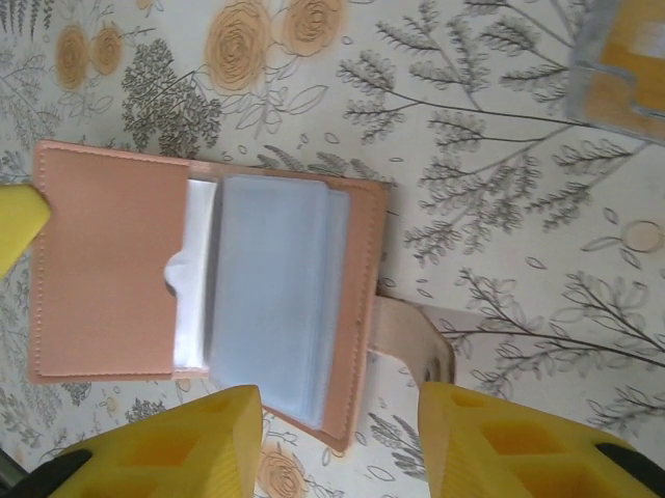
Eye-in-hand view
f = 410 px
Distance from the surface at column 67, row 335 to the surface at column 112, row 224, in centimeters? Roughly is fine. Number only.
5
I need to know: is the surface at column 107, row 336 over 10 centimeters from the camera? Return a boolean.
true
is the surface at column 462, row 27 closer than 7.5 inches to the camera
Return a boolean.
true
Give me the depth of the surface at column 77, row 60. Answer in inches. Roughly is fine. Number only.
10
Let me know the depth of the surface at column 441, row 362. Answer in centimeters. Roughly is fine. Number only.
13
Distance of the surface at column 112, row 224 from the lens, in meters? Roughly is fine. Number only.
0.17
